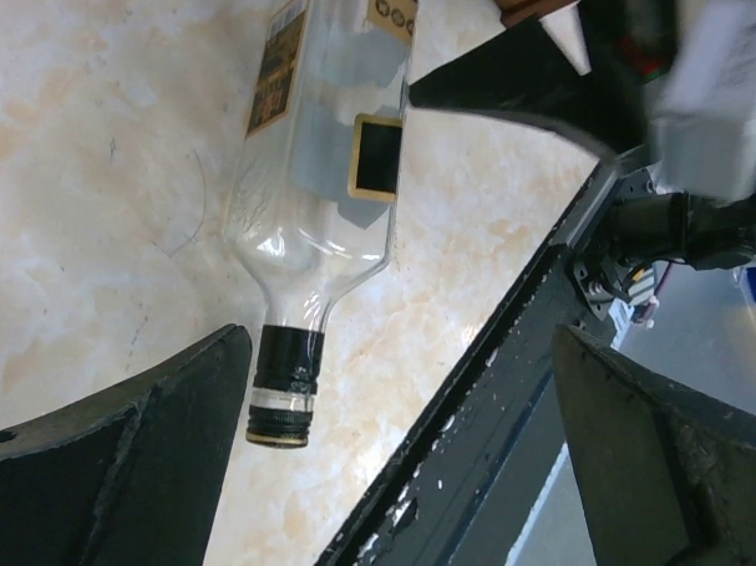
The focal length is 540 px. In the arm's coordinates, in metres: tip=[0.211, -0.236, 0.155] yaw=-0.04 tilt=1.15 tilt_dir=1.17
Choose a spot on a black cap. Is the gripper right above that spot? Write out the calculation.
Black cap: pixel (292, 347)
Going straight down, the gripper lands at: (209, 342)
Error right in the image ≈ 0.021 m
Error up in the image ≈ -0.002 m
Image right, in the arm's axes = (cos(yaw), sin(yaw)) = (cos(-0.04), sin(-0.04)) = (0.999, -0.040)
Image up, in the arm's axes = (-sin(yaw), cos(yaw)) = (0.040, 0.999)
Move = error right × image right + error up × image up = 0.021 × (0.999, -0.040) + (-0.002) × (0.040, 0.999) = (0.021, -0.003) m
Target = tip + move = (0.211, -0.236) + (0.021, -0.003) = (0.232, -0.239) m
Length of the move = √(0.021² + (-0.003)²) = 0.021 m
Lined up (within 0.02 m)? 0.021 ≥ 0.02, so no
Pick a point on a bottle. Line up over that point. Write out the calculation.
Bottle: pixel (314, 193)
Going straight down, the gripper lands at: (209, 342)
Error right in the image ≈ 0.021 m
Error up in the image ≈ 0.066 m
Image right, in the arm's axes = (cos(yaw), sin(yaw)) = (cos(-0.04), sin(-0.04)) = (0.999, -0.040)
Image up, in the arm's axes = (-sin(yaw), cos(yaw)) = (0.040, 0.999)
Move = error right × image right + error up × image up = 0.021 × (0.999, -0.040) + 0.066 × (0.040, 0.999) = (0.024, 0.065) m
Target = tip + move = (0.211, -0.236) + (0.024, 0.065) = (0.235, -0.171) m
Length of the move = √(0.024² + 0.065²) = 0.069 m
Lined up before moving (within 0.02 m)? 0.069 ≥ 0.02, so no
